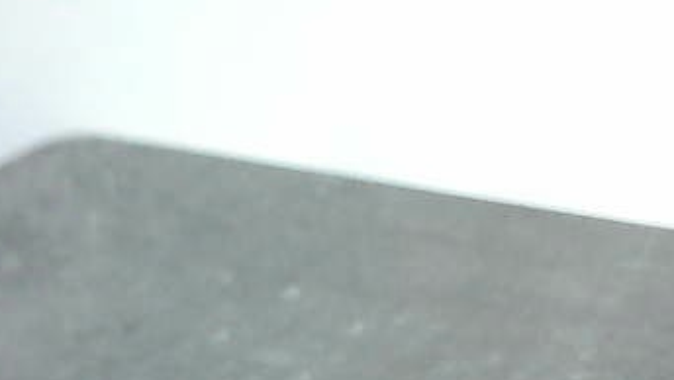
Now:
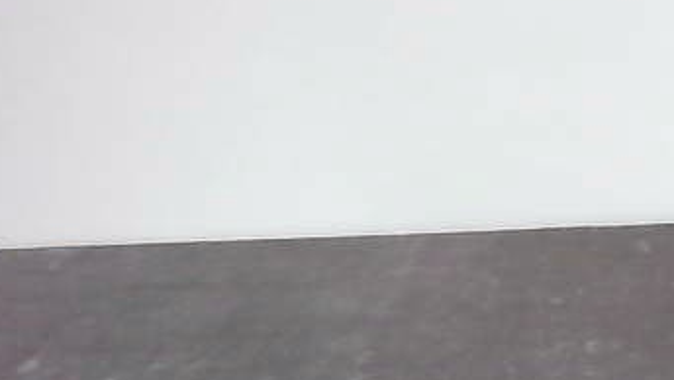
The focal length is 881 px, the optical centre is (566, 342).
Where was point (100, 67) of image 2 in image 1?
[396, 17]
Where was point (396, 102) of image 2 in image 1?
[666, 95]
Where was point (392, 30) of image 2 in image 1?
out of view
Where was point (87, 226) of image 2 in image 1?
[354, 160]
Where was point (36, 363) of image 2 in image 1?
[297, 293]
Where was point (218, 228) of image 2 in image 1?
[469, 184]
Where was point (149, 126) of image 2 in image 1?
[428, 79]
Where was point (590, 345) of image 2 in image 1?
out of view
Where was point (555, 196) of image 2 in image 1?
out of view
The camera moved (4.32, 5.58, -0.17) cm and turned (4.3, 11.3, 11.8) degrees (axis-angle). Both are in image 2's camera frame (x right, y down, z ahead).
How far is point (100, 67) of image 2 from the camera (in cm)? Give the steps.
Same point in image 1: (396, 17)
Lens distortion: small
Without the rotation = (396, 17) rotated by (-4.3, -11.3, -11.8) degrees = (153, 132)
Disparity in y = 132 - 67 = 65 px
Pixels from centre = 132 - 342 = -210 px
Depth = (focal length · move down - pixels from centre · move ahead) / disparity = (881 · 5.58 - (-210) · (-0.17)) / 65 = (4915.98 - 35.7) / 65 = 4880.28 / 65 = 75.1 cm
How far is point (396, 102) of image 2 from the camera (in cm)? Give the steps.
Same point in image 1: (666, 95)
Lens distortion: small
Without the rotation = (666, 95) rotated by (-4.3, -11.3, -11.8) degrees = (447, 167)
Disparity in y = 167 - 102 = 65 px
Pixels from centre = 167 - 342 = -175 px
Depth = (focal length · move down - pixels from centre · move ahead) / disparity = (881 · 5.58 - (-175) · (-0.17)) / 65 = (4915.98 - 29.75) / 65 = 4886.23 / 65 = 75.2 cm
